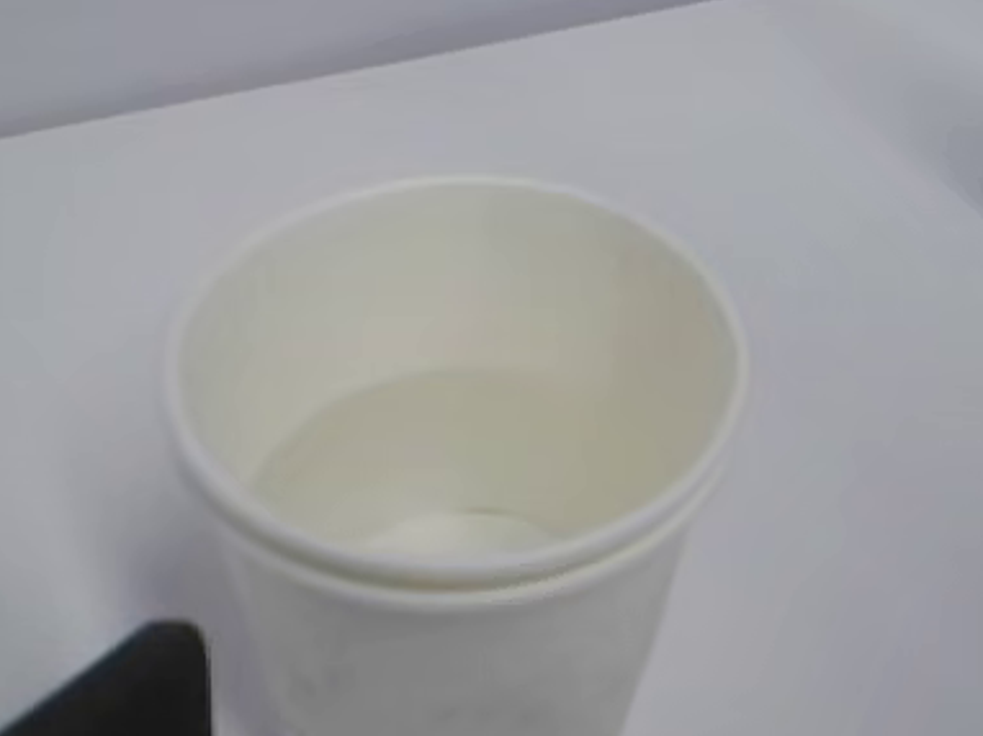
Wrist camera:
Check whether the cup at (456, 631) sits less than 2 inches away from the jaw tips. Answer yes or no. Yes.
